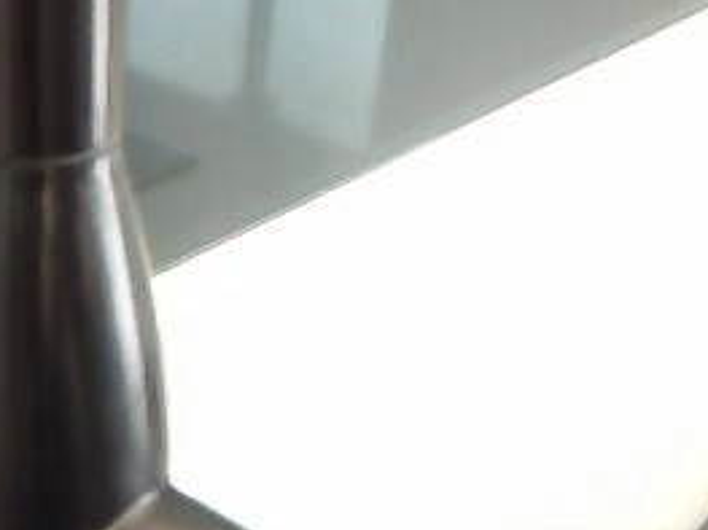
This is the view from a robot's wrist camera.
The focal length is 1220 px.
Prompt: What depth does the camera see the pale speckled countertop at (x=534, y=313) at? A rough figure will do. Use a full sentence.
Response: The pale speckled countertop at (x=534, y=313) sits 17 in from the camera.

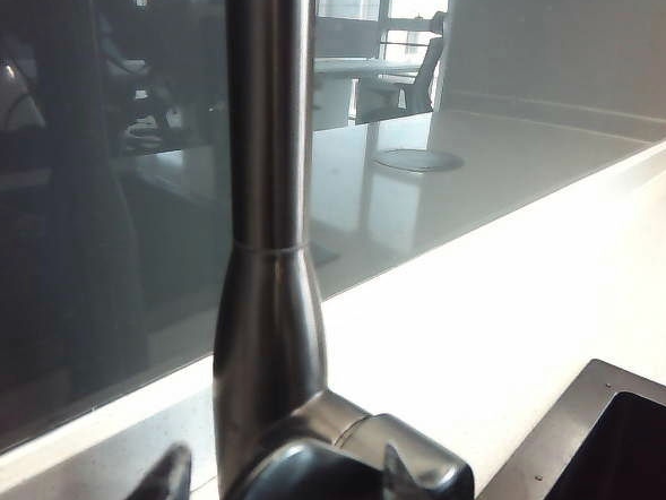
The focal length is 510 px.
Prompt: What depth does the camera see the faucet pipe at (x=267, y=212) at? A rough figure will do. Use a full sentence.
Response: The faucet pipe at (x=267, y=212) sits 6 in from the camera.

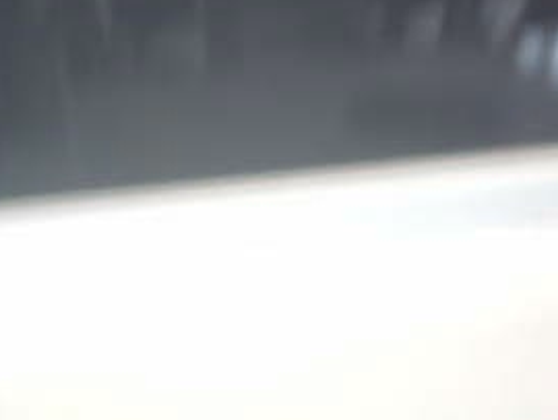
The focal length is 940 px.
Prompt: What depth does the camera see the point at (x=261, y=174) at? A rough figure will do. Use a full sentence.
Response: The point at (x=261, y=174) sits 24 in from the camera.

